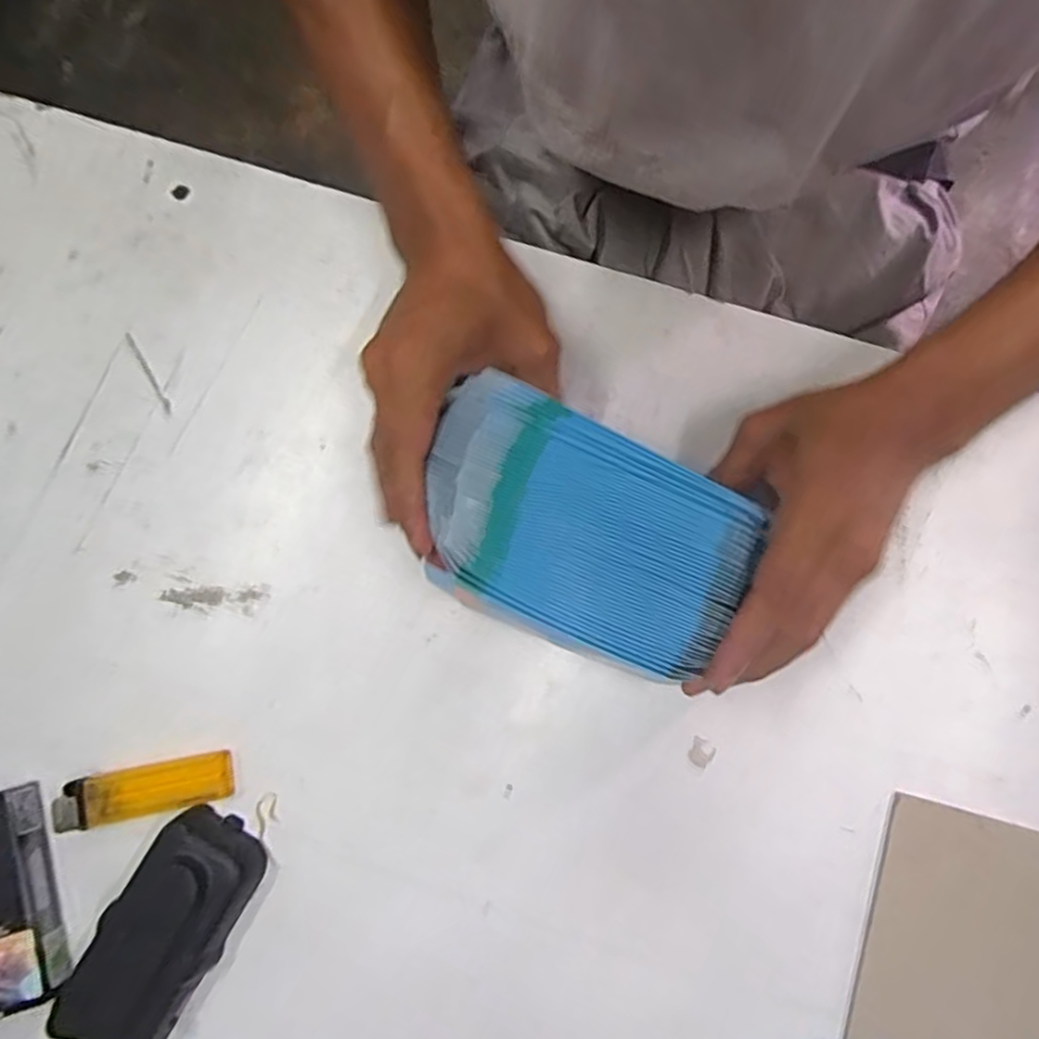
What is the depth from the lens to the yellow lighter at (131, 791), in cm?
32.4
